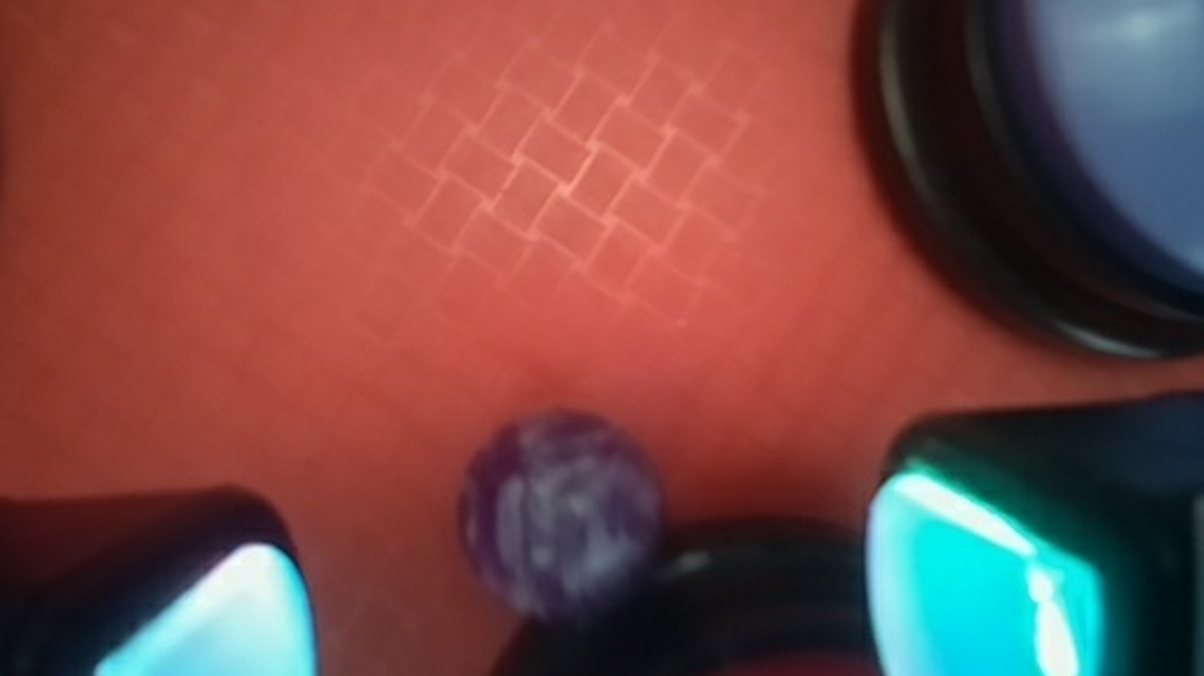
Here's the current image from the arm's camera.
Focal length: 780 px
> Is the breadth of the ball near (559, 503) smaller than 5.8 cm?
yes
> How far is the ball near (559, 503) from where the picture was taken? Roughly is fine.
9 cm.
